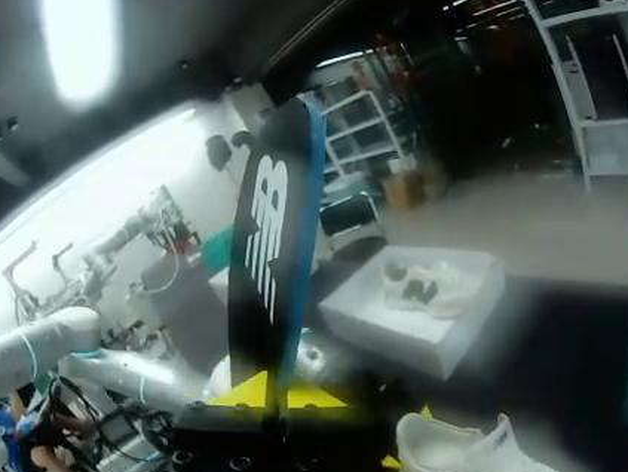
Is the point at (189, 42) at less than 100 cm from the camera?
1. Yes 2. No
2. No
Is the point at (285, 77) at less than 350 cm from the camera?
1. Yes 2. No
2. No
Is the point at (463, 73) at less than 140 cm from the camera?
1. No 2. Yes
1. No
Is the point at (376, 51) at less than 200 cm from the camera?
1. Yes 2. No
2. No
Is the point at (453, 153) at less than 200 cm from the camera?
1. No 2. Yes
1. No
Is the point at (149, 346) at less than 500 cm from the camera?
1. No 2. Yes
2. Yes
